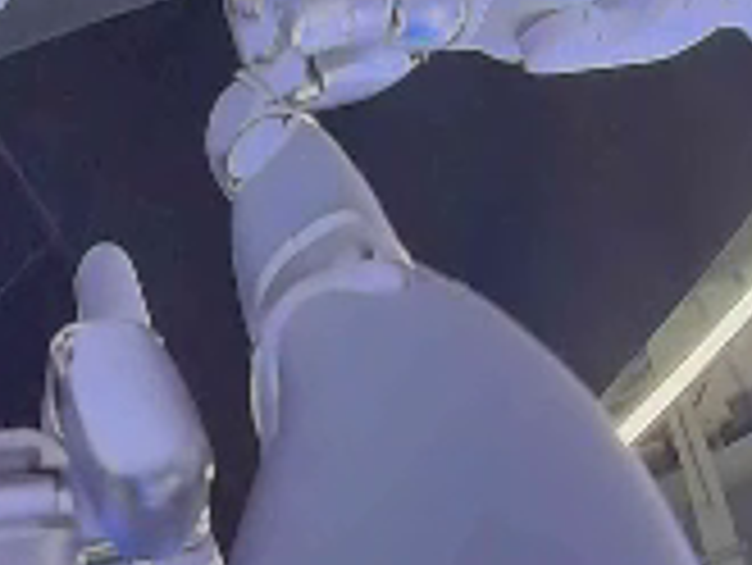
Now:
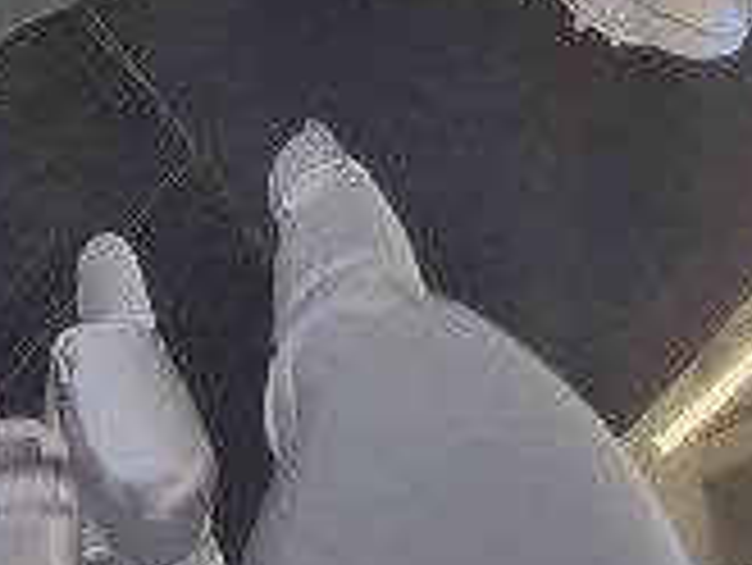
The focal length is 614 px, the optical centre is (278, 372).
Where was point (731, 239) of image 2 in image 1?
[584, 341]
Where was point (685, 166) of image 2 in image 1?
[540, 272]
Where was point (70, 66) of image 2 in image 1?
out of view
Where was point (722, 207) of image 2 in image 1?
[575, 311]
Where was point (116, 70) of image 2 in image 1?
out of view
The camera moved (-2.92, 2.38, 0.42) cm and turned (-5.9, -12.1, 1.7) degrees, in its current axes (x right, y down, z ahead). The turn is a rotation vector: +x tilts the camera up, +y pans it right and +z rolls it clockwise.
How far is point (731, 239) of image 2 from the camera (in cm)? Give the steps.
Same point in image 1: (584, 341)
Lens distortion: too large to triangulate
Estimated depth ≈ 105.2 cm
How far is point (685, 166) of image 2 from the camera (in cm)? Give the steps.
Same point in image 1: (540, 272)
Lens distortion: too large to triangulate
Estimated depth ≈ 100.5 cm
